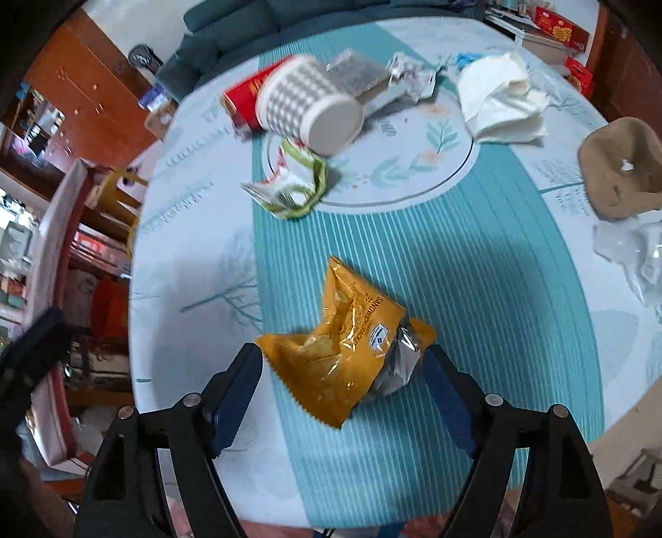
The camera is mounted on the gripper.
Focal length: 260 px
(1) delta depth the cup near column 308, row 112 vs the yellow bag near column 344, row 352 (centimeters)? Round it. Number only.
Solution: 2
(2) Estimate how far from the lens the spot at pixel column 383, row 474 is. [centimeters] Round it. Number only.
Solution: 12
(3) I want to know how far the teal runner near column 476, row 290 is from the camera. [centimeters] Round it. Number only.
Solution: 13
